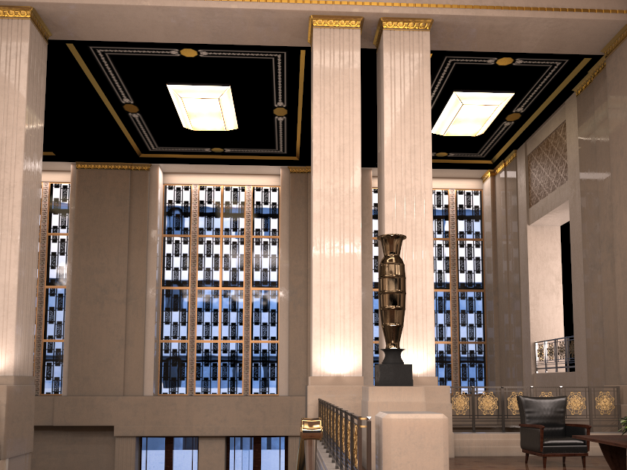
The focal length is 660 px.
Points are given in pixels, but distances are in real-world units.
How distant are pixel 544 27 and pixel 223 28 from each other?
486cm

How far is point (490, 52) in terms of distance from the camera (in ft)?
36.4

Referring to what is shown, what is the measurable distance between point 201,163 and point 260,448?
7084mm

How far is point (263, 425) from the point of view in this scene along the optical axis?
1483 cm

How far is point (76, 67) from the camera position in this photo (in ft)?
38.6

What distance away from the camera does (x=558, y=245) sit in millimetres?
14459

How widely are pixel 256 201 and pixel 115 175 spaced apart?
350 cm

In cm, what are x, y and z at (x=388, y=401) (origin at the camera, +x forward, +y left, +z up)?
(733, -86, -190)

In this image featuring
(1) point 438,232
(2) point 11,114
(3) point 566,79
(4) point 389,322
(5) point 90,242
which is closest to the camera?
(4) point 389,322

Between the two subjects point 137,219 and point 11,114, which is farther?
point 137,219

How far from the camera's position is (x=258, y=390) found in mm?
15986

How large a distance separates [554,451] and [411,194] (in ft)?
13.3

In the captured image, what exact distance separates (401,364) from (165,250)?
10257mm

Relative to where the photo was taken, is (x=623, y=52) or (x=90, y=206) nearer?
(x=623, y=52)

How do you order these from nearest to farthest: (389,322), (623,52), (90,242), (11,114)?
(389,322)
(11,114)
(623,52)
(90,242)

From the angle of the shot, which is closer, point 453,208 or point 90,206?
point 90,206

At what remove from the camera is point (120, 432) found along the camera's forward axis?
14671 mm

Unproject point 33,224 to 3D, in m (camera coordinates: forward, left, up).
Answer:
(9.73, 4.09, 0.14)

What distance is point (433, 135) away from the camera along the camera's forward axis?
49.3 feet

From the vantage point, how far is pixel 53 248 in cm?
1657

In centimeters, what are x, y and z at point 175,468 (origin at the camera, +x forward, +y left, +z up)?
(1502, 329, -551)

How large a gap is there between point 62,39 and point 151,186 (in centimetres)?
598

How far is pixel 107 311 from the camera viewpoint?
15.6 m
